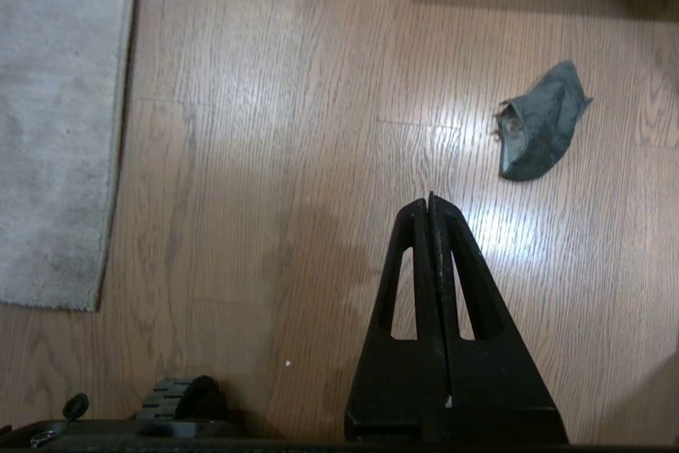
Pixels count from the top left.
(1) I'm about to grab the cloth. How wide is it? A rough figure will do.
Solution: 6 in
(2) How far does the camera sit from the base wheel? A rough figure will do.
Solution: 20 in
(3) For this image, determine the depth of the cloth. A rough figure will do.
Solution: 21 in
